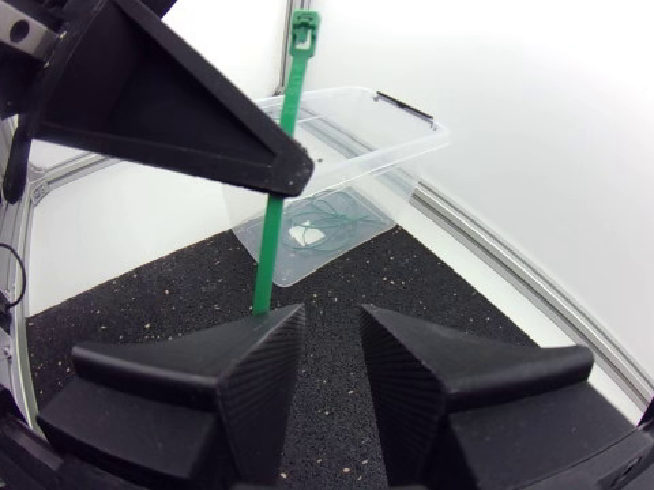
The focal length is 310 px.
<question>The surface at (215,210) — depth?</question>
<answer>approximately 19.1 in</answer>
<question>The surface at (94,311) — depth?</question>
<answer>approximately 12.2 in</answer>
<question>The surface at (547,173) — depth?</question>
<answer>approximately 14.8 in</answer>
